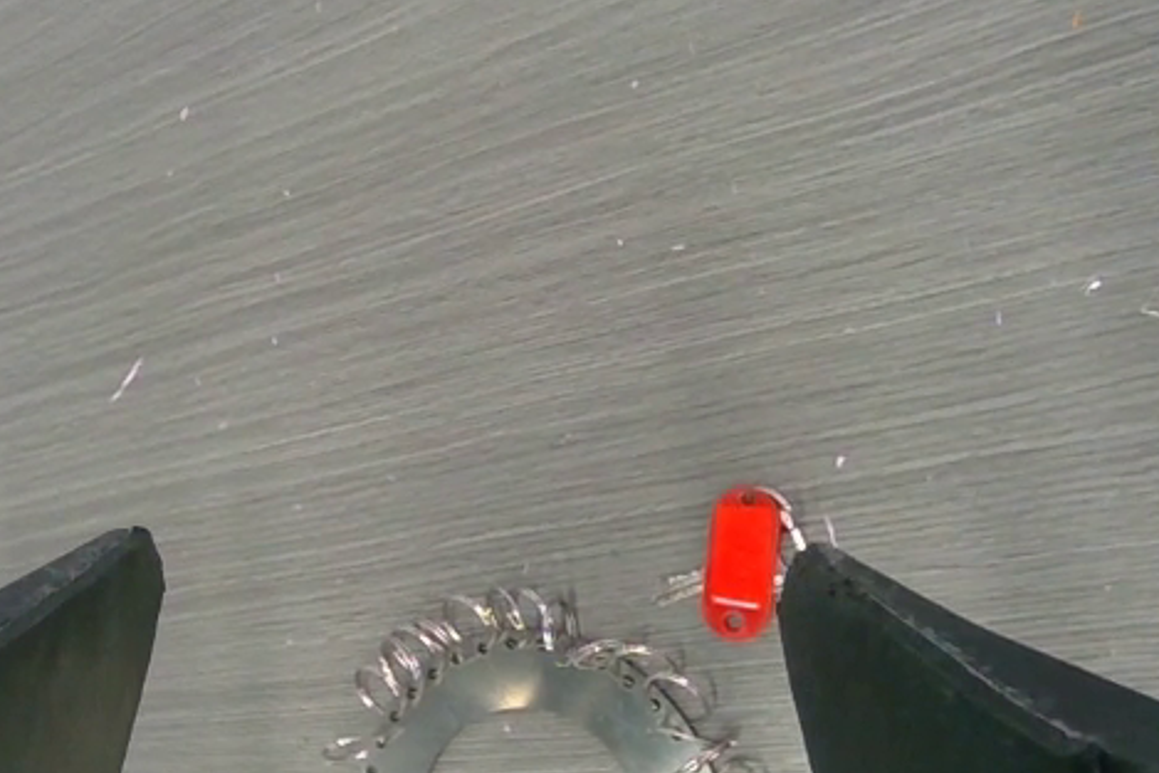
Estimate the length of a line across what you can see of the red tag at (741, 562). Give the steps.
Real span: about 4.9 cm
Opposite edges: (732, 640), (750, 488)
Apparent span = sqrt((750 - 732)^2 + (640 - 488)^2) = 153 px
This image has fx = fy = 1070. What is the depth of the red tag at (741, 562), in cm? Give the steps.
Distance = focal length * real span / apparent span = 1070 * 4.9 / 153 = 34.3 cm
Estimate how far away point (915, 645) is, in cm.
10.3
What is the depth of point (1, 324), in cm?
52.1
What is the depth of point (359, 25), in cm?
43.9
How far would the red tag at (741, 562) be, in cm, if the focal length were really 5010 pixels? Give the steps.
Distance = focal length * real span / apparent span = 5010 * 4.9 / 153 = 160.5 cm
